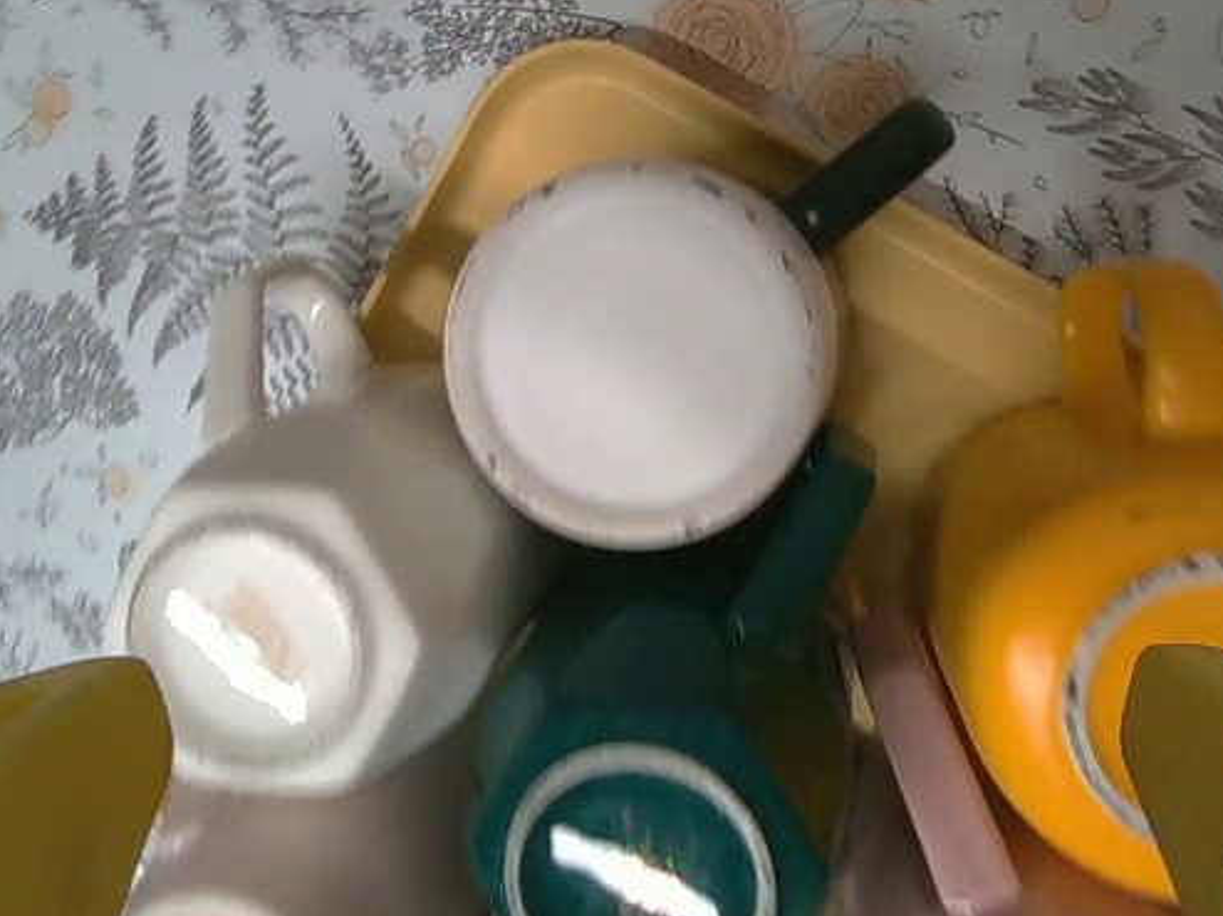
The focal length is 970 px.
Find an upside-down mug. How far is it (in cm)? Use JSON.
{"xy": [637, 350], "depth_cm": 16.9}
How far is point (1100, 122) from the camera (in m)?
0.25
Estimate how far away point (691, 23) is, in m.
0.27
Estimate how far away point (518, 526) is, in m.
0.21
